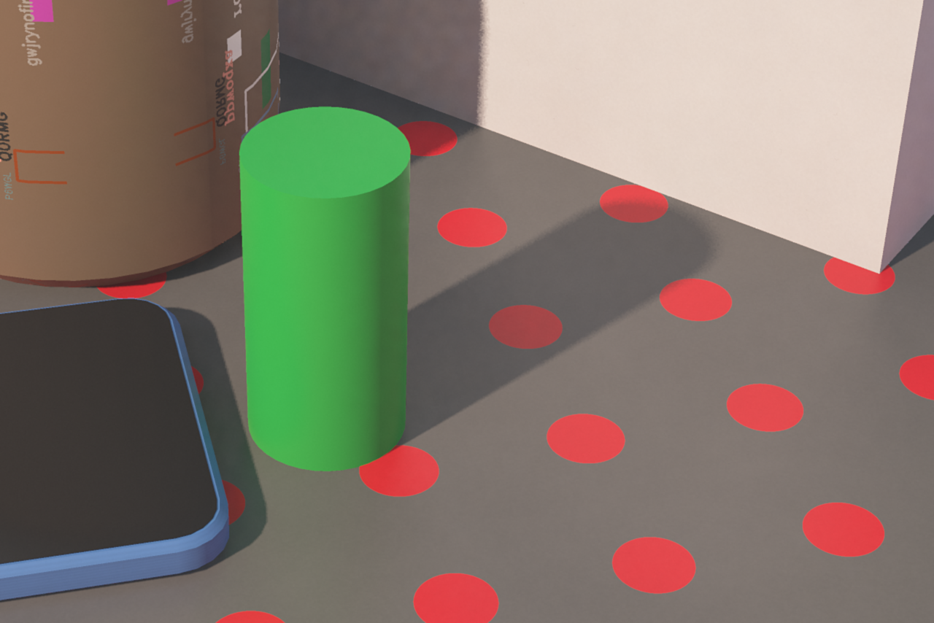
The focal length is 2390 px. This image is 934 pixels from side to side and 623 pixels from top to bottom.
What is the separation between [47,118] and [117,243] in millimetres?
33

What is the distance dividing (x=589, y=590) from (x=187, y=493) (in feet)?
0.24

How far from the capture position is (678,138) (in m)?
0.52

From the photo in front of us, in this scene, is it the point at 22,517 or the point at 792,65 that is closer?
the point at 22,517

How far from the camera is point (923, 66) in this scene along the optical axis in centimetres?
48.5

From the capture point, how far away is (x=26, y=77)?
46.0 centimetres

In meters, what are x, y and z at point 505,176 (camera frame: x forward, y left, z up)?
(0.536, -0.009, 0.030)

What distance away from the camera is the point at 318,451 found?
0.45 m

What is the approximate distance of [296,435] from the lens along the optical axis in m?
0.45

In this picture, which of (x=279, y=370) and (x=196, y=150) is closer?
(x=279, y=370)

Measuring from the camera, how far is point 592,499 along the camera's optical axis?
44.7 centimetres

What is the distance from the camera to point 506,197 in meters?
0.53

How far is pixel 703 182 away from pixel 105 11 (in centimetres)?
14.3

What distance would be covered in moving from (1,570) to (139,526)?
26 mm

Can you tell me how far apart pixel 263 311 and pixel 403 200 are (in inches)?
1.31

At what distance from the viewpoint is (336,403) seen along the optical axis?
1.449 feet

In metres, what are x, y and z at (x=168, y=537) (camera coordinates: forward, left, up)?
(0.423, 0.053, -0.040)

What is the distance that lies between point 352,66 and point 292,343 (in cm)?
14.6

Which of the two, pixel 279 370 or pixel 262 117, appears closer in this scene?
pixel 279 370

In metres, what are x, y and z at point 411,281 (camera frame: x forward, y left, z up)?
(0.502, 0.012, 0.006)

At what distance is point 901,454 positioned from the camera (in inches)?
18.12
